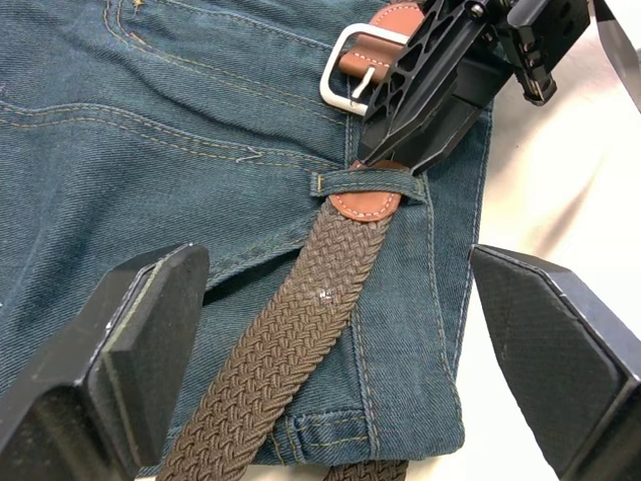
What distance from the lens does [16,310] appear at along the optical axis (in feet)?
0.458

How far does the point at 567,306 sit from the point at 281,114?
156 millimetres

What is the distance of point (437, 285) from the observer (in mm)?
177

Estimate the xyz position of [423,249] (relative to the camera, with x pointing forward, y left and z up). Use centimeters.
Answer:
(17.7, -4.5, -0.4)

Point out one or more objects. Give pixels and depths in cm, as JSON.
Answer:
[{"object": "braided belt", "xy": [291, 331], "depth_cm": 14.6}, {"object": "silver buckle", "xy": [344, 69], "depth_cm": 19.5}]

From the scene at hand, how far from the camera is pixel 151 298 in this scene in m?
0.068

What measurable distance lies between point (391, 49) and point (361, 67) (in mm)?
17

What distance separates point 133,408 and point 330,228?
0.116 meters

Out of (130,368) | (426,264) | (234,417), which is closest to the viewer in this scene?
(130,368)

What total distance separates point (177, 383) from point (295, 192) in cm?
11.6

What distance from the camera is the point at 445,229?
189 millimetres

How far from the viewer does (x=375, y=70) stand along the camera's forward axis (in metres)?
0.191

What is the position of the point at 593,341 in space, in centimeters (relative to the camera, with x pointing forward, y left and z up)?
(6.2, -4.3, -1.6)

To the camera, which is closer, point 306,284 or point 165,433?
point 165,433

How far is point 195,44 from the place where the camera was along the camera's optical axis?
19.5 centimetres

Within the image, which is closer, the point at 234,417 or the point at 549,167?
the point at 234,417

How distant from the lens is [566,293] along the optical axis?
70 millimetres

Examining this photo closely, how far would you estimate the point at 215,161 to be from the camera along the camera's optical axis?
180 millimetres
